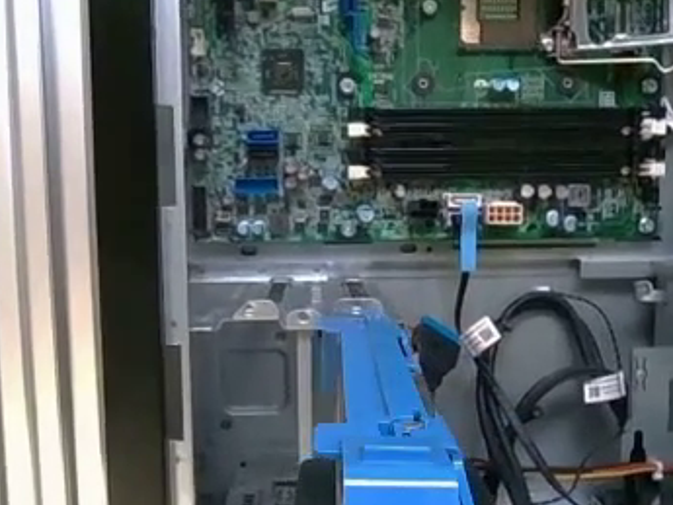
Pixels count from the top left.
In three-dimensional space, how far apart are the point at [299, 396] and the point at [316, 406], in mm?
10mm
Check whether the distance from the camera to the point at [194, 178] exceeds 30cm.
yes
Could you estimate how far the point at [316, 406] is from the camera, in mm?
273mm
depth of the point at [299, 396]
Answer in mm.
267mm
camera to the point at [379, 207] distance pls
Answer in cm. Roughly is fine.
40cm
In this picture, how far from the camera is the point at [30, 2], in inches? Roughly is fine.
16in
